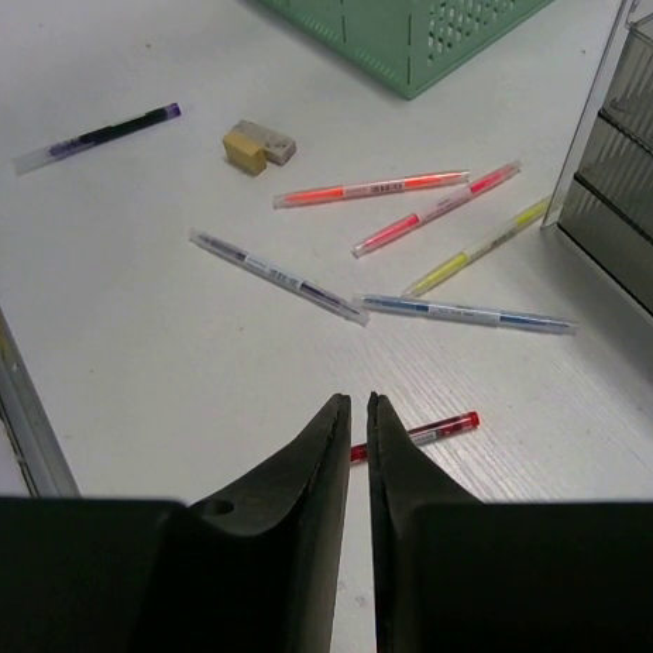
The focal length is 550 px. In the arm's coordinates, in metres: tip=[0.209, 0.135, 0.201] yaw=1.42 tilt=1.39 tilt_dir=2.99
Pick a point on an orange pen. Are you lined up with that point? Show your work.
Orange pen: at (440, 179)
Where the gripper would land if it went straight down: (375, 537)
Gap right in the image: about 0.049 m
Gap up in the image: about 0.265 m
Image right, in the arm's axes = (cos(yaw), sin(yaw)) = (cos(1.42), sin(1.42)) = (0.150, 0.989)
Image up, in the arm's axes = (-sin(yaw), cos(yaw)) = (-0.989, 0.150)
Move = gap right * image right + gap up * image up = 0.049 * (0.150, 0.989) + 0.265 * (-0.989, 0.150) = (-0.255, 0.088) m
Goal = tip + move = (0.209, 0.135) + (-0.255, 0.088) = (-0.046, 0.223) m
Distance to move = sqrt((-0.255)^2 + 0.088^2) = 0.270 m
Lined up (within 0.02 m)? 0.270 >= 0.02, so no
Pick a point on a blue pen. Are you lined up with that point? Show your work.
Blue pen: at (371, 302)
Where the gripper would land if it went straight down: (375, 537)
Gap right in the image: about -0.004 m
Gap up in the image: about 0.154 m
Image right, in the arm's axes = (cos(yaw), sin(yaw)) = (cos(1.42), sin(1.42)) = (0.150, 0.989)
Image up, in the arm's axes = (-sin(yaw), cos(yaw)) = (-0.989, 0.150)
Move = gap right * image right + gap up * image up = -0.004 * (0.150, 0.989) + 0.154 * (-0.989, 0.150) = (-0.153, 0.019) m
Goal = tip + move = (0.209, 0.135) + (-0.153, 0.019) = (0.056, 0.154) m
Distance to move = sqrt((-0.153)^2 + 0.019^2) = 0.154 m
Lined up (within 0.02 m)? 0.154 >= 0.02, so no
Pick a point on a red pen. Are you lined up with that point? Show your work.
Red pen: at (461, 196)
Where the gripper would land if it went straight down: (375, 537)
Gap right in the image: about 0.063 m
Gap up in the image: about 0.245 m
Image right, in the arm's axes = (cos(yaw), sin(yaw)) = (cos(1.42), sin(1.42)) = (0.150, 0.989)
Image up, in the arm's axes = (-sin(yaw), cos(yaw)) = (-0.989, 0.150)
Move = gap right * image right + gap up * image up = 0.063 * (0.150, 0.989) + 0.245 * (-0.989, 0.150) = (-0.233, 0.099) m
Goal = tip + move = (0.209, 0.135) + (-0.233, 0.099) = (-0.024, 0.234) m
Distance to move = sqrt((-0.233)^2 + 0.099^2) = 0.253 m
Lined up (within 0.02 m)? 0.253 >= 0.02, so no
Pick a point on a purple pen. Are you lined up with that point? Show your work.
Purple pen: at (98, 137)
Where the gripper would land if it went straight down: (375, 537)
Gap right in the image: about -0.239 m
Gap up in the image: about 0.322 m
Image right, in the arm's axes = (cos(yaw), sin(yaw)) = (cos(1.42), sin(1.42)) = (0.150, 0.989)
Image up, in the arm's axes = (-sin(yaw), cos(yaw)) = (-0.989, 0.150)
Move = gap right * image right + gap up * image up = -0.239 * (0.150, 0.989) + 0.322 * (-0.989, 0.150) = (-0.354, -0.188) m
Goal = tip + move = (0.209, 0.135) + (-0.354, -0.188) = (-0.145, -0.053) m
Distance to move = sqrt((-0.354)^2 + (-0.188)^2) = 0.401 m
Lined up (within 0.02 m)? 0.401 >= 0.02, so no
